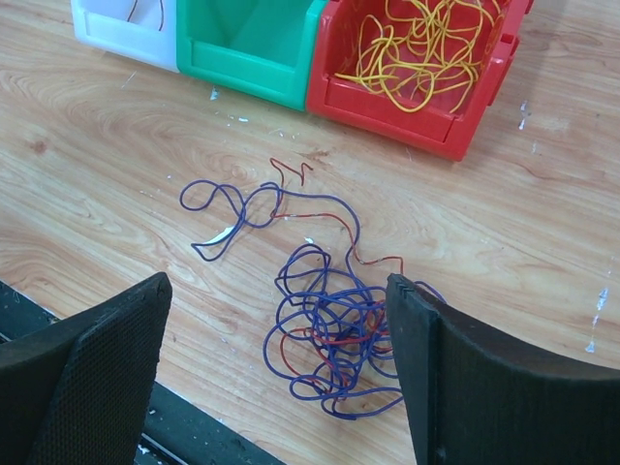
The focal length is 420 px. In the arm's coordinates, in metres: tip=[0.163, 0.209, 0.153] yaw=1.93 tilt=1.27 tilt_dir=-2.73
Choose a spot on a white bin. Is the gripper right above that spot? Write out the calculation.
White bin: pixel (135, 39)
Spot straight below the gripper: (324, 339)
Gap right in the image ≈ -0.153 m
Gap up in the image ≈ 0.253 m
Image right, in the arm's axes = (cos(yaw), sin(yaw)) = (cos(1.93), sin(1.93)) = (-0.352, 0.936)
Image up, in the arm's axes = (-sin(yaw), cos(yaw)) = (-0.936, -0.352)
Move = gap right · image right + gap up · image up = -0.153 · (-0.352, 0.936) + 0.253 · (-0.936, -0.352) = (-0.183, -0.232) m
Goal = tip + move = (0.163, 0.209) + (-0.183, -0.232) = (-0.020, -0.023) m
Length of the move = √((-0.183)² + (-0.232)²) = 0.295 m
Lined up (within 0.02 m)? 0.295 ≥ 0.02, so no
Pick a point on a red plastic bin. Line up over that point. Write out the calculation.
Red plastic bin: pixel (434, 130)
Spot straight below the gripper: (324, 339)
Gap right in the image ≈ 0.082 m
Gap up in the image ≈ 0.130 m
Image right, in the arm's axes = (cos(yaw), sin(yaw)) = (cos(1.93), sin(1.93)) = (-0.352, 0.936)
Image up, in the arm's axes = (-sin(yaw), cos(yaw)) = (-0.936, -0.352)
Move = gap right · image right + gap up · image up = 0.082 · (-0.352, 0.936) + 0.130 · (-0.936, -0.352) = (-0.151, 0.031) m
Goal = tip + move = (0.163, 0.209) + (-0.151, 0.031) = (0.012, 0.240) m
Length of the move = √((-0.151)² + 0.031²) = 0.154 m
Lined up already (within 0.02 m)? 0.154 ≥ 0.02, so no
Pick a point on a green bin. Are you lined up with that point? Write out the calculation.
Green bin: pixel (246, 39)
Spot straight below the gripper: (324, 339)
Gap right in the image ≈ -0.064 m
Gap up in the image ≈ 0.273 m
Image right, in the arm's axes = (cos(yaw), sin(yaw)) = (cos(1.93), sin(1.93)) = (-0.352, 0.936)
Image up, in the arm's axes = (-sin(yaw), cos(yaw)) = (-0.936, -0.352)
Move = gap right · image right + gap up · image up = -0.064 · (-0.352, 0.936) + 0.273 · (-0.936, -0.352) = (-0.233, -0.156) m
Goal = tip + move = (0.163, 0.209) + (-0.233, -0.156) = (-0.070, 0.053) m
Length of the move = √((-0.233)² + (-0.156)²) = 0.280 m
Lined up (within 0.02 m)? 0.280 ≥ 0.02, so no
